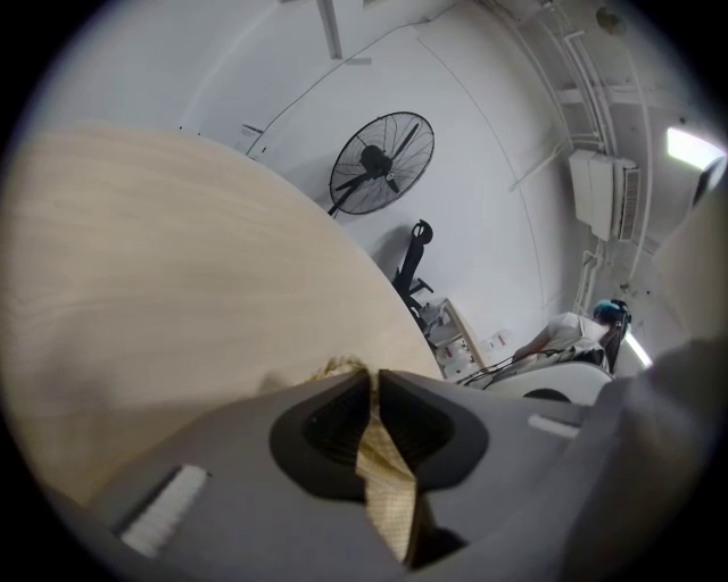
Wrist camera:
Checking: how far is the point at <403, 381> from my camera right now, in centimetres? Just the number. 8.3
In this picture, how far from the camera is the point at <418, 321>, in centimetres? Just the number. 137.3
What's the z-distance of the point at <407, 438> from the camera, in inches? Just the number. 2.8
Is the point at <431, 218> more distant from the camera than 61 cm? Yep.
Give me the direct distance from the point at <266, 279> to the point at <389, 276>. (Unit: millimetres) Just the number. 1692
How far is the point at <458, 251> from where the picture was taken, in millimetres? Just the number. 1697
